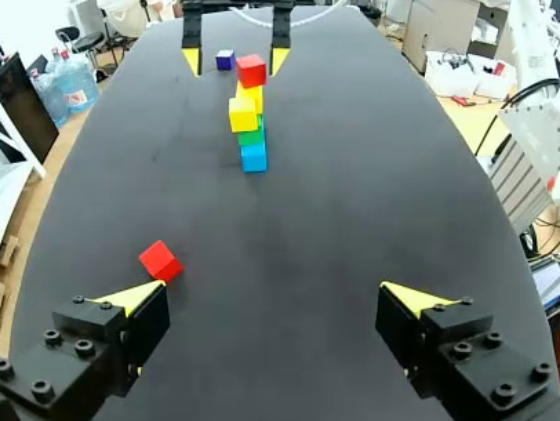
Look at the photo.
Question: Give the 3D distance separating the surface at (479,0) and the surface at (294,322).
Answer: 240.4 cm.

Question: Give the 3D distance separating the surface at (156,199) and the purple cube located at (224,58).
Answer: 32.5 cm.

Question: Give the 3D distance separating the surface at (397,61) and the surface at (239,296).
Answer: 58.2 cm.

